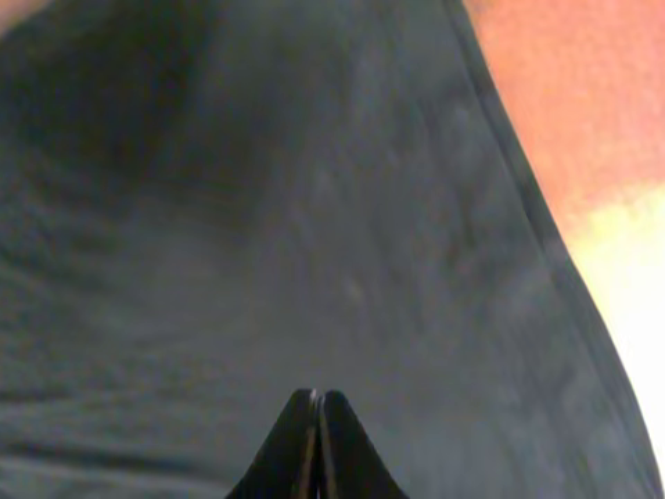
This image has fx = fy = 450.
Of the surface at (15, 219) and the surface at (466, 20), the camera is closer to the surface at (466, 20).
Of the surface at (606, 142) and the surface at (168, 476), the camera is closer to the surface at (606, 142).
The z-distance from the camera to the surface at (521, 322) is eight inches.
The depth of the surface at (608, 284) is eight inches.
